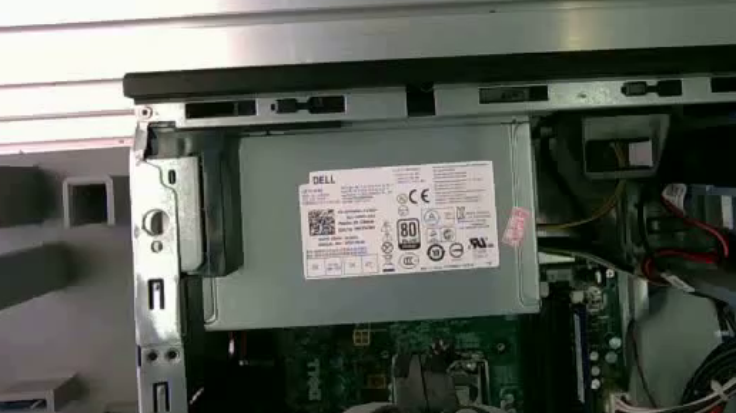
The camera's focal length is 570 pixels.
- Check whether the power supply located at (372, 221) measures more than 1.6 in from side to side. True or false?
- True
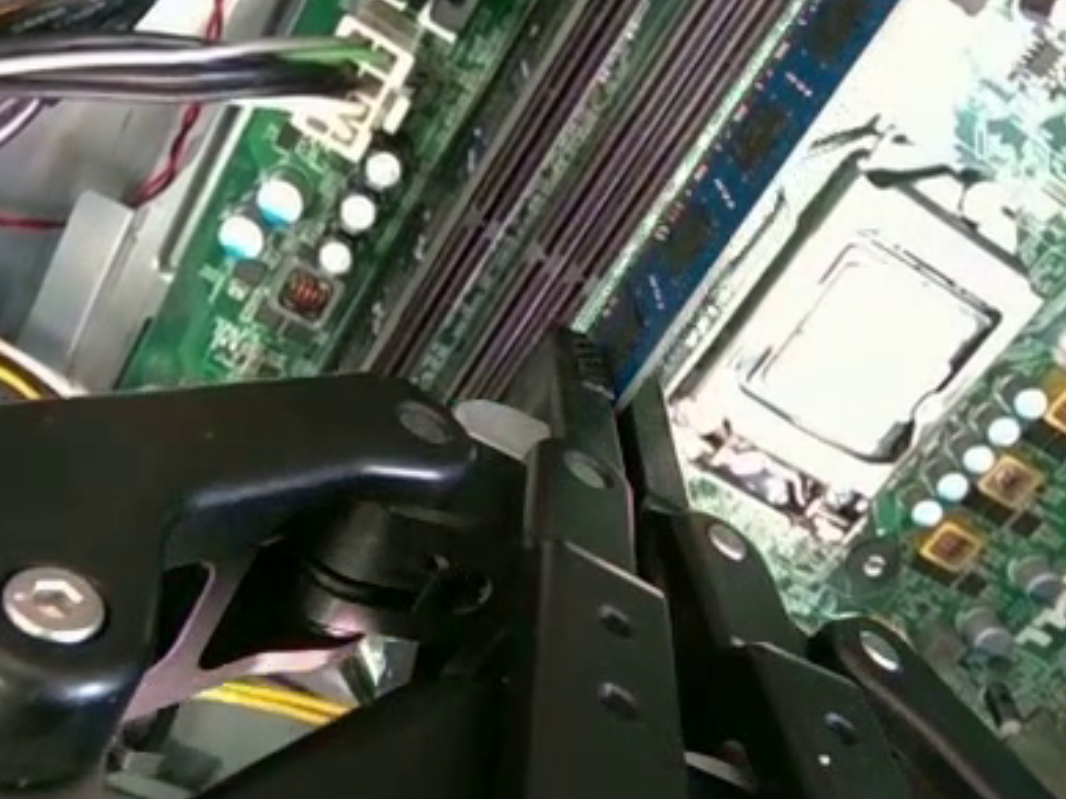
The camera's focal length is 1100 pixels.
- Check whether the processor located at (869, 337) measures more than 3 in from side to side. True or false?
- False
